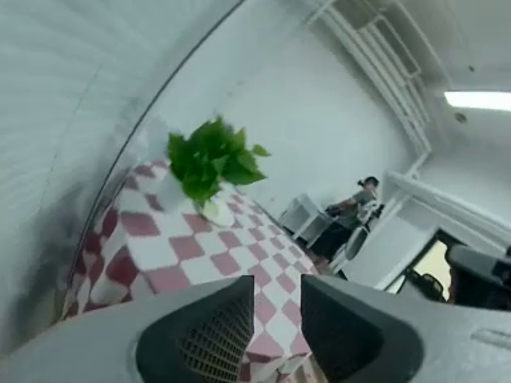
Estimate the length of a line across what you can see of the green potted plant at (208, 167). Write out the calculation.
Physical size ≈ 16.4 cm
Opposite edges: (186, 196), (237, 131)
Size in pixels = √((237 − 186)² + (196 − 131)²) = 83 px
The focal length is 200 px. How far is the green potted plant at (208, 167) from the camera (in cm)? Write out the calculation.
Depth = focal length × physical size ÷ size in pixels = 200 × 16.4 ÷ 83 = 39.5 cm
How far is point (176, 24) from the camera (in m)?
0.254
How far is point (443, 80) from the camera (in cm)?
226.9
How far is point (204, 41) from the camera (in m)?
0.345
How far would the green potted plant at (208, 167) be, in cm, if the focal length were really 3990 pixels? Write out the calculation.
Depth = focal length × physical size ÷ size in pixels = 3990 × 16.4 ÷ 83 = 788.4 cm
